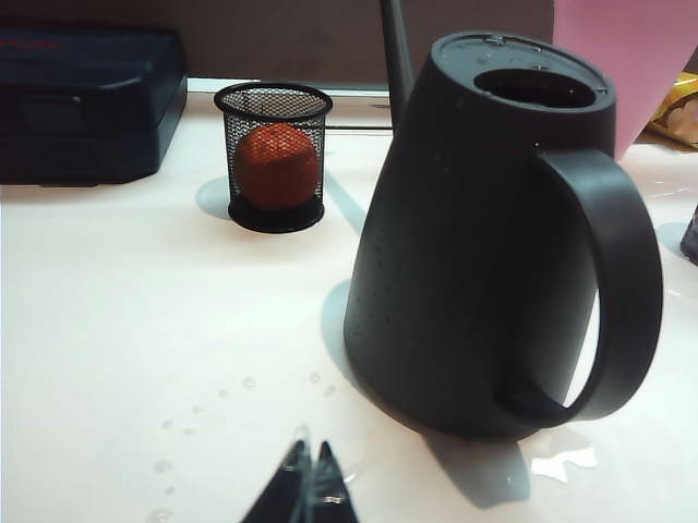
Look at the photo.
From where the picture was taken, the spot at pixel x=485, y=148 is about 194 millimetres away.
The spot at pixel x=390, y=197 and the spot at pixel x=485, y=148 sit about 56 millimetres from each other.
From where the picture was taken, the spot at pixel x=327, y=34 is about 674 millimetres away.
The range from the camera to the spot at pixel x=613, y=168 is 183 millimetres.
